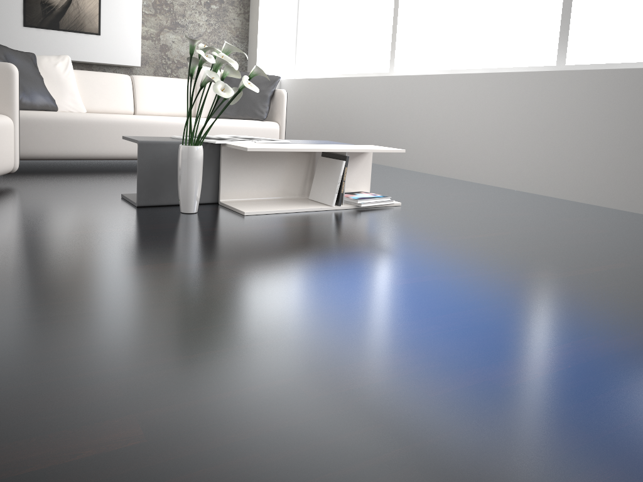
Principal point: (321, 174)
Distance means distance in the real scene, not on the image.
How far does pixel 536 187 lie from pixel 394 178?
1.05m

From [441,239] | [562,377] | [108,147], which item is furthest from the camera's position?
[108,147]

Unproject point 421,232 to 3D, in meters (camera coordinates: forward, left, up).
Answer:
(2.42, -0.44, -0.25)

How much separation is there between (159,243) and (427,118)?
3.39m

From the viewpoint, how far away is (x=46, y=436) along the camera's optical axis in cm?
83

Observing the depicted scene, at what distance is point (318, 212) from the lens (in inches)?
108

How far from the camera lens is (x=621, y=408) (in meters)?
1.01

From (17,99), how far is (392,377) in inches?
110

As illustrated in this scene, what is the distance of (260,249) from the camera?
1974mm

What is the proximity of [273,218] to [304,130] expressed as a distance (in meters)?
4.30

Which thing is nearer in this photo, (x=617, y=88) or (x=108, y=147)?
(x=617, y=88)

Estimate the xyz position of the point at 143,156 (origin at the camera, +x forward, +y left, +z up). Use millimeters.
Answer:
(2583, 832, 85)

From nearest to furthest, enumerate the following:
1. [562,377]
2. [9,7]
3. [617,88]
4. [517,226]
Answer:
1. [562,377]
2. [517,226]
3. [617,88]
4. [9,7]

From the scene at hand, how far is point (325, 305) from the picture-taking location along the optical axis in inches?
56.9

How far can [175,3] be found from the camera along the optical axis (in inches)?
264

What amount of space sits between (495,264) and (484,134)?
2.56 m

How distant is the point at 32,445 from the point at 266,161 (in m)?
2.16

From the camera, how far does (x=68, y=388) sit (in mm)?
964

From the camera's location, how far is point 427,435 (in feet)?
2.92

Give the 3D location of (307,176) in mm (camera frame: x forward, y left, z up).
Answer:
(3060, 78, -11)

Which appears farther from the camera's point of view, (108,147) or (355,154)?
(108,147)

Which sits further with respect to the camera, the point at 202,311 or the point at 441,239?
the point at 441,239

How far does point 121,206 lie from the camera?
8.50 ft
